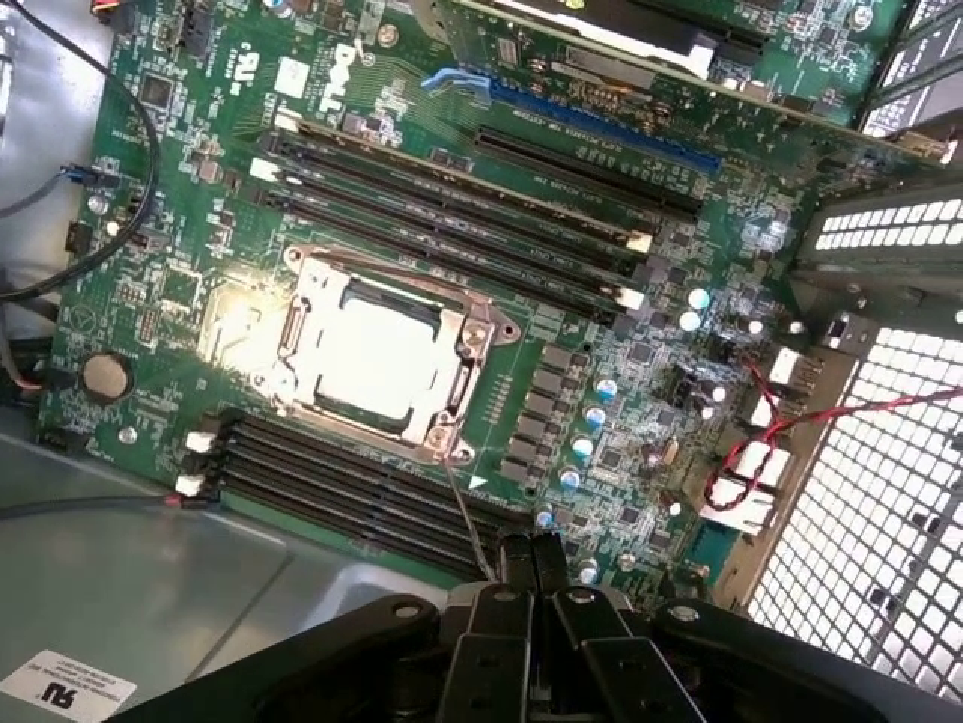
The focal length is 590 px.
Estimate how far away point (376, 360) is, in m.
0.244
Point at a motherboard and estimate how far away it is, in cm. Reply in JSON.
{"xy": [473, 241], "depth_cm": 23.5}
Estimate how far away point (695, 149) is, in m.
0.212
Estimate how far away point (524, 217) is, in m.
0.235
